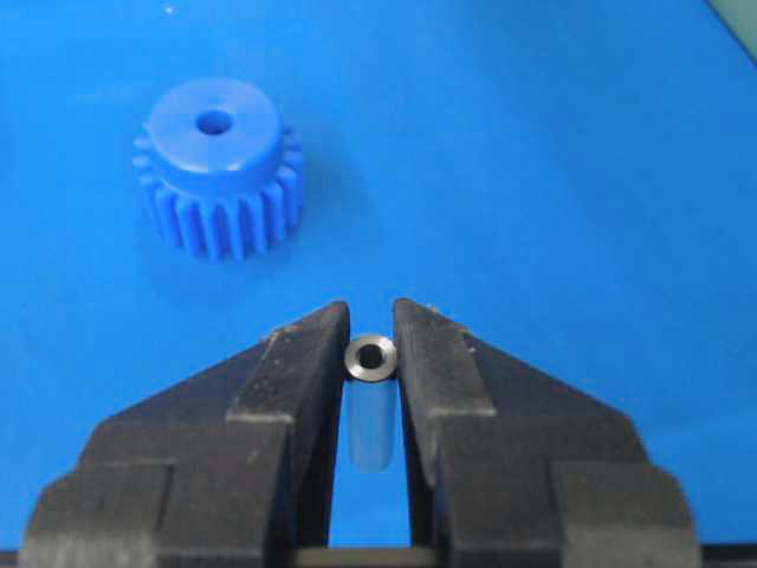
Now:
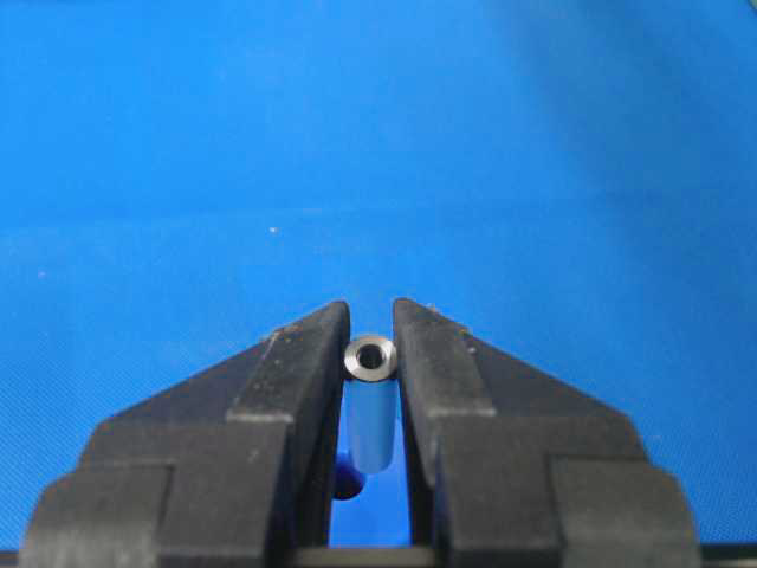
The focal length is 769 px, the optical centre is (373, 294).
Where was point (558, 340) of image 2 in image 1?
[400, 77]
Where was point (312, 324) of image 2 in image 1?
on the gripper
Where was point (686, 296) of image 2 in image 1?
[503, 46]
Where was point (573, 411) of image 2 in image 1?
on the gripper
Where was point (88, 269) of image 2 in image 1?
[20, 46]
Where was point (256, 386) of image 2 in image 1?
on the gripper
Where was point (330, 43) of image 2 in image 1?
out of view
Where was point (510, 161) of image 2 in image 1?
out of view
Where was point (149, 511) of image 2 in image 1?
on the gripper
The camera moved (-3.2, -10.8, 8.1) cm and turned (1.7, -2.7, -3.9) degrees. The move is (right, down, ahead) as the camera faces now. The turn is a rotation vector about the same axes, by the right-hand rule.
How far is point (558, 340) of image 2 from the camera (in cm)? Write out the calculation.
Same point in image 1: (400, 77)
Lens distortion: small
Corrected for the turn = (400, 77) rotated by (-1.7, 2.7, 3.9) degrees = (450, 104)
Disparity in y = 104 - 340 = -236 px
Pixels from centre = 104 - 294 = -190 px
Depth = (focal length * move down - pixels from centre * move ahead) / disparity = (769 * (-10.8) - (-190) * 8.1) / (-236) = (-8305.2 - (-1539)) / (-236) = -6766.2 / (-236) = 28.7 cm
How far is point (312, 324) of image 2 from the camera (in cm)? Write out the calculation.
Same point in image 1: it moves with the camera, so can't triangulate
Depth by eye ~ 13.1 cm
